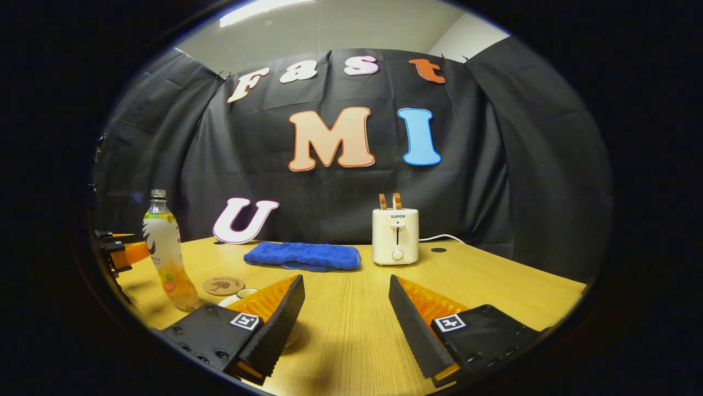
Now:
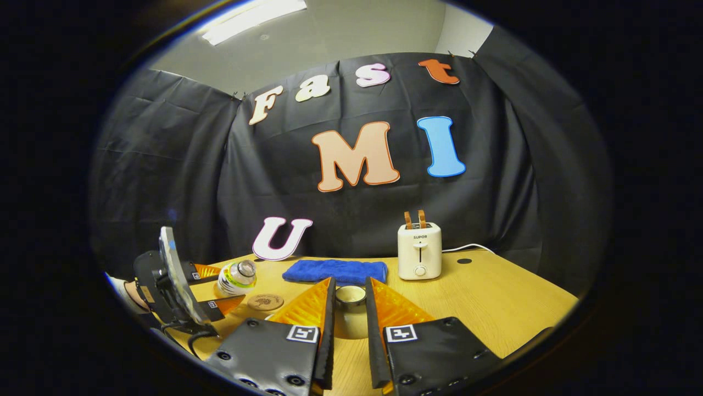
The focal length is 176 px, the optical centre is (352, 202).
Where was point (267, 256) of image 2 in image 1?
[227, 238]
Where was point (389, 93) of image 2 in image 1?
[374, 83]
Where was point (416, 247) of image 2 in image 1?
[393, 227]
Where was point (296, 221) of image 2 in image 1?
[261, 203]
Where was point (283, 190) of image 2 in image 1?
[251, 169]
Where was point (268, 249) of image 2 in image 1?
[229, 232]
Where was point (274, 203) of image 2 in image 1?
[240, 182]
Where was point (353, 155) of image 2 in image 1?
[329, 136]
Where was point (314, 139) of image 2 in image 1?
[291, 118]
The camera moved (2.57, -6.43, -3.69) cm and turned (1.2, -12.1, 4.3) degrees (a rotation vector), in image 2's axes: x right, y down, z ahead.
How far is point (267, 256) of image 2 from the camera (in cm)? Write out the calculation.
Match in image 1: (227, 238)
Lens distortion: too large to triangulate
Depth ≈ 72.0 cm
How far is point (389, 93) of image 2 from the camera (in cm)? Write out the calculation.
Match in image 1: (374, 83)
Lens distortion: too large to triangulate
Depth ≈ 75.0 cm
